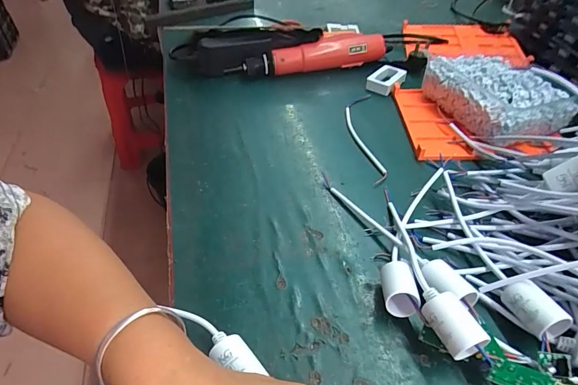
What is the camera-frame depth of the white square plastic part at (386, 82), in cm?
56.2
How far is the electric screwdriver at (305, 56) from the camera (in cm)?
58.9
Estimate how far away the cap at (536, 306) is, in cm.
28.6
